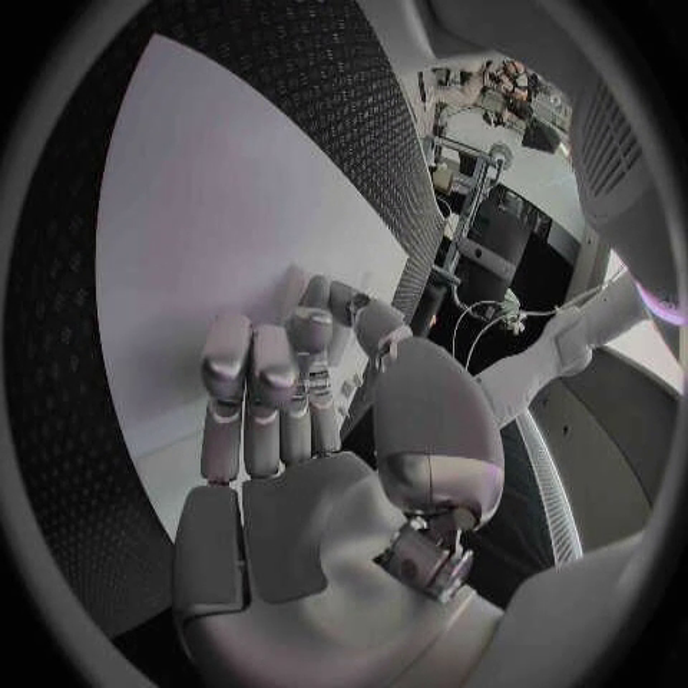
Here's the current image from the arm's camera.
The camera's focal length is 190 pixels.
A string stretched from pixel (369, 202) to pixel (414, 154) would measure 12.2 centimetres.
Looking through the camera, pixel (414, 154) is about 20.6 centimetres away.
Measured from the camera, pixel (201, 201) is 6.5 centimetres away.
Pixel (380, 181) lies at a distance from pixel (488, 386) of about 39.4 centimetres.
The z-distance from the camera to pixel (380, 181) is 17.6 centimetres.
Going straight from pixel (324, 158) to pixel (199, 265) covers 9.6 centimetres.
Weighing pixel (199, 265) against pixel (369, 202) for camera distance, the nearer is pixel (199, 265).
